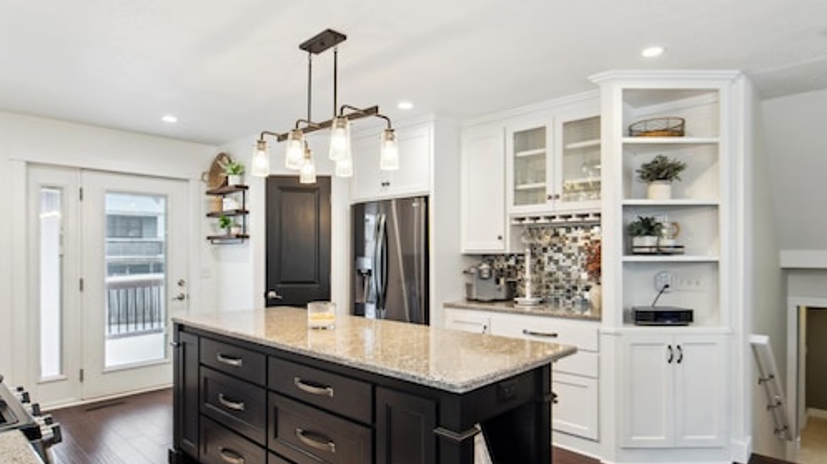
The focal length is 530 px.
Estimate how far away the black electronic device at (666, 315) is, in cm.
336.5
